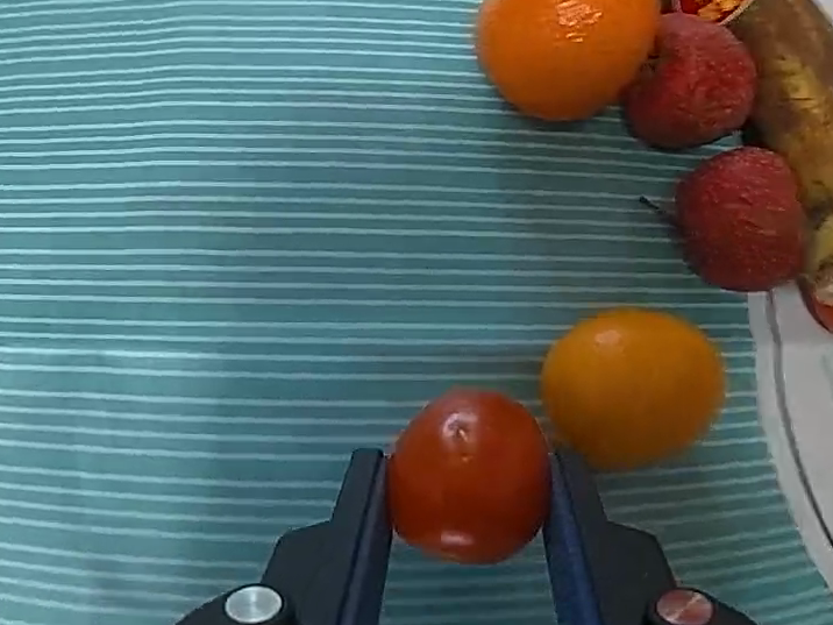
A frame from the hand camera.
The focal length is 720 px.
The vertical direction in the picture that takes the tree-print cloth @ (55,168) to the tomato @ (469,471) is down.
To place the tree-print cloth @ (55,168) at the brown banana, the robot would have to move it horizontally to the right in the image.
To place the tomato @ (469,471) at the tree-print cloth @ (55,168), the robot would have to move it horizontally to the left in the image.
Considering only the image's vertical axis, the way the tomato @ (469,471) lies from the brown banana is down.
